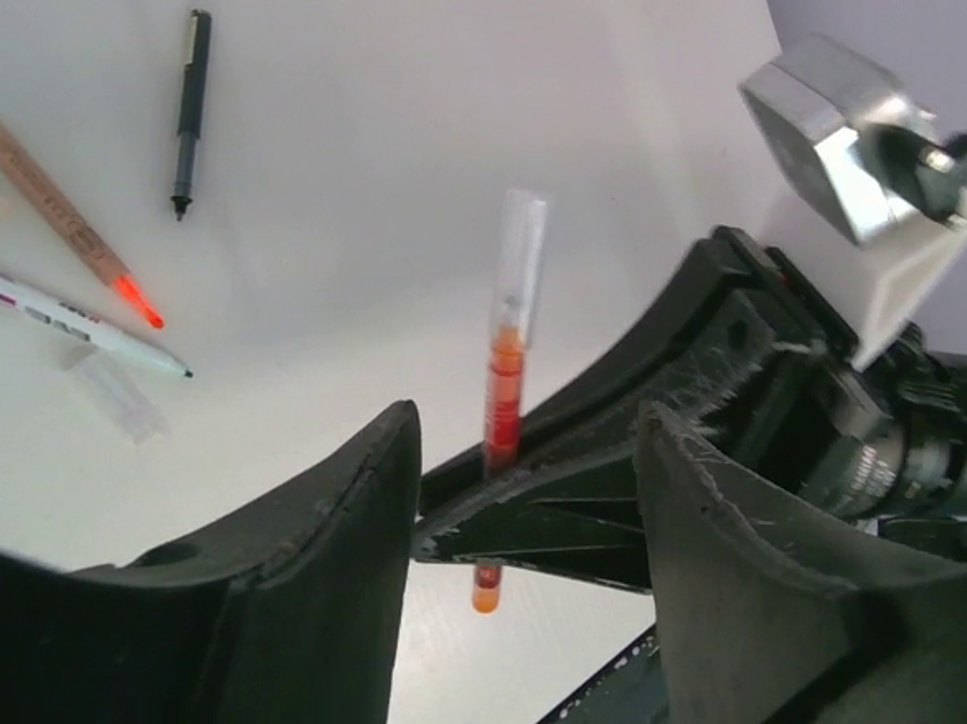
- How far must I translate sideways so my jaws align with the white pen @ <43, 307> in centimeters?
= left 18.7
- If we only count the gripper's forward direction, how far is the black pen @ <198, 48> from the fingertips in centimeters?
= 23.4
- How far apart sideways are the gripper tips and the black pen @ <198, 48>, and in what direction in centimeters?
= left 15.7
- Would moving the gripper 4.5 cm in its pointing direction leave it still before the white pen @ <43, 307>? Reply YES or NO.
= YES
